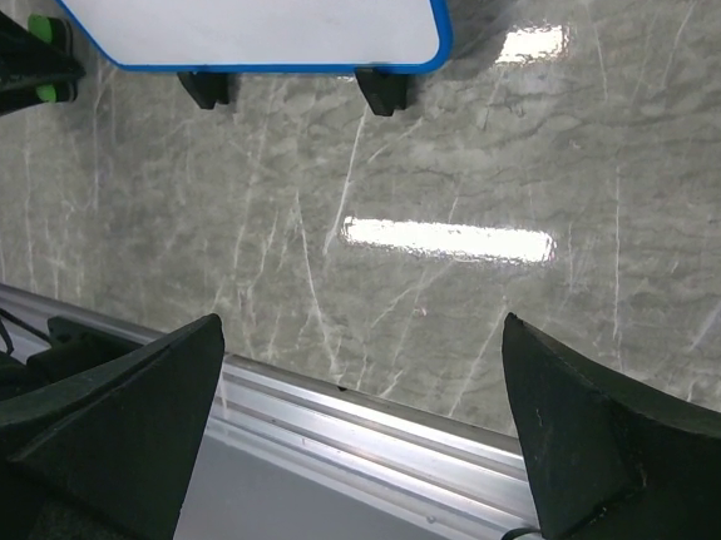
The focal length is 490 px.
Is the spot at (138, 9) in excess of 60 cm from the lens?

No.

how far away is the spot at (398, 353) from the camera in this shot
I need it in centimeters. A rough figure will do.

Estimated at 34 cm.

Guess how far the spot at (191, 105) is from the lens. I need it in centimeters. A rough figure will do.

Depth: 39 cm.

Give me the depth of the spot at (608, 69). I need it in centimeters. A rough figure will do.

It's roughly 22 cm from the lens.

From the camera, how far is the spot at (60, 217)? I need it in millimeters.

The spot at (60, 217) sits about 553 mm away.

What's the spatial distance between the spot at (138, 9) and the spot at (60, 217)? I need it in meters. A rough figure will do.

Close to 0.32 m.

